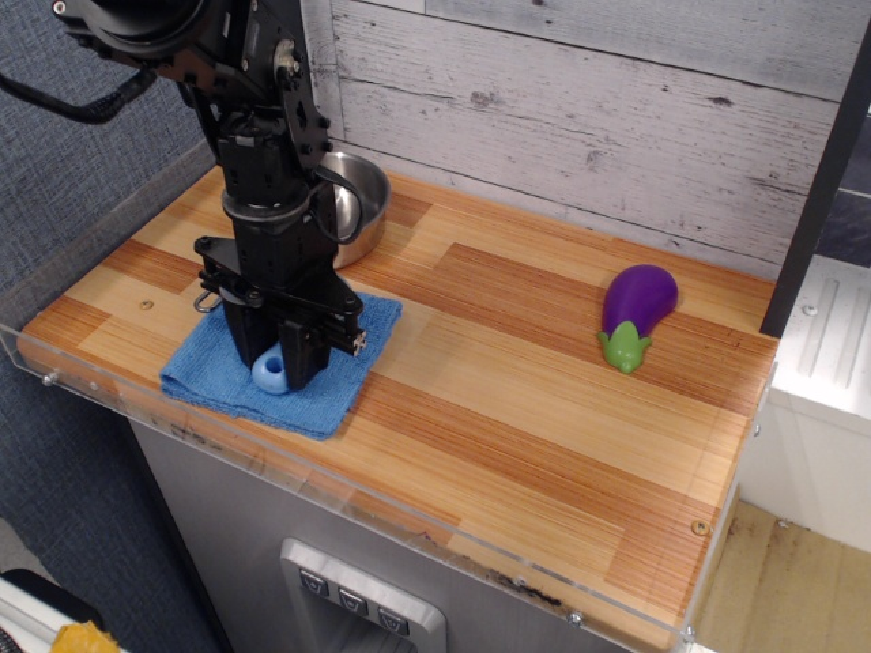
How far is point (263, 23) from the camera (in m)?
0.314
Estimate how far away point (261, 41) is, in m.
0.315
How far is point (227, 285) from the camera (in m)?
0.427
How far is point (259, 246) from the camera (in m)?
0.390
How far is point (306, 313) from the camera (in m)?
0.409
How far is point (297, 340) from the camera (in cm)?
41.1
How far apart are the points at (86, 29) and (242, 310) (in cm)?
17.4
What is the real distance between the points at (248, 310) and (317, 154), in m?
0.098
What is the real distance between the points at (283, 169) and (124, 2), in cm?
12.2
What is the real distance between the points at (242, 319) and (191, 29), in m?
0.192
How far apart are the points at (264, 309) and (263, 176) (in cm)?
8.7
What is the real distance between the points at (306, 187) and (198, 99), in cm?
6.7
